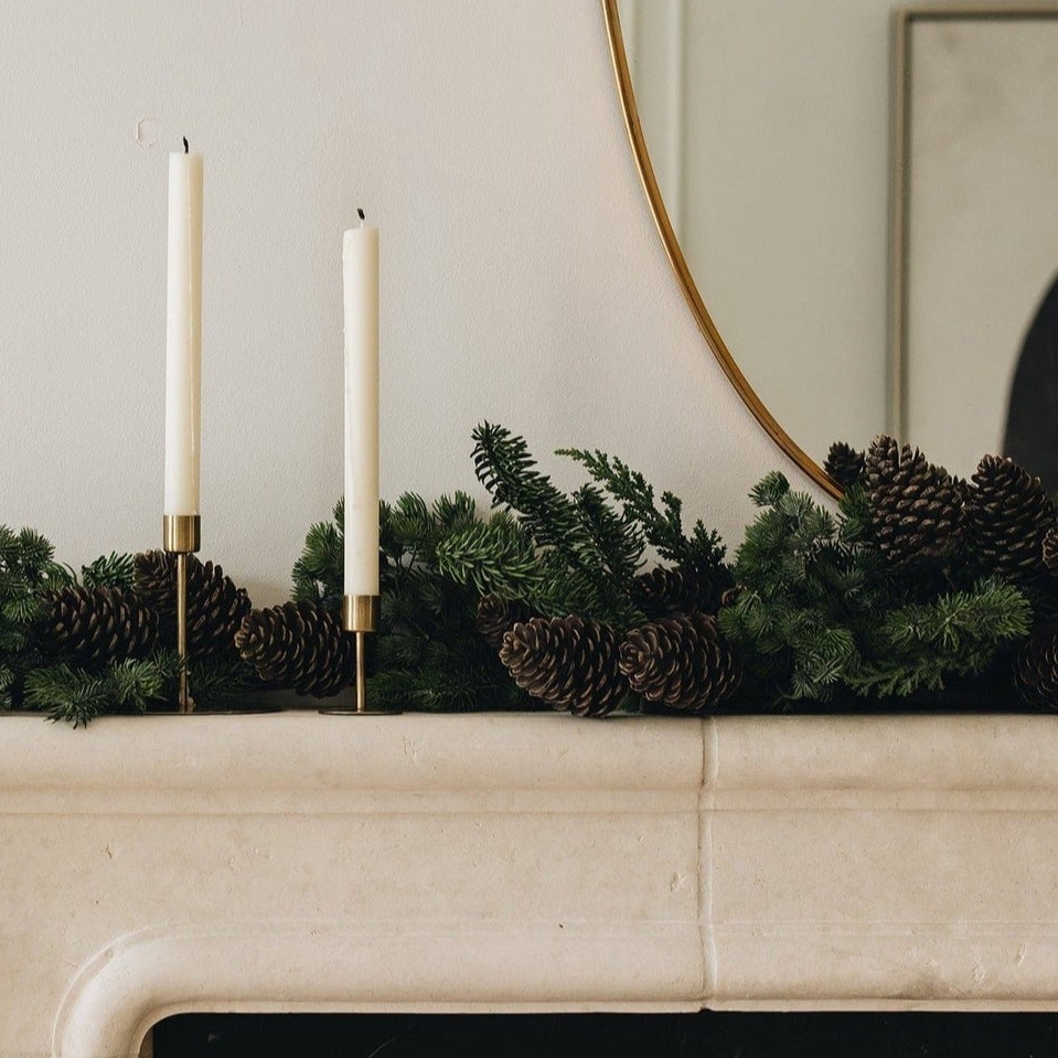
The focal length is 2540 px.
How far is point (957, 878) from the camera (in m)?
1.392
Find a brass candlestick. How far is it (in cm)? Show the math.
Location: (181, 551)
Endpoints: (181, 513), (183, 714)
Span in pixels = √((183 − 181)² + (714 − 513)²) = 201 px
Actual span ≈ 11.0 cm
Distance = focal length × actual span / span in pixels = 2540 × 11.0 / 201 = 139.0 cm
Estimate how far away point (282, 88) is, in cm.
152.6
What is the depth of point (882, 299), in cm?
149.5
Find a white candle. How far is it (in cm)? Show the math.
Location: (361, 410)
Endpoints: (361, 223), (361, 592)
Span in pixels = 592 − 223 = 369 px
Actual span ≈ 19.9 cm
Distance = focal length × actual span / span in pixels = 2540 × 19.9 / 369 = 137.0 cm
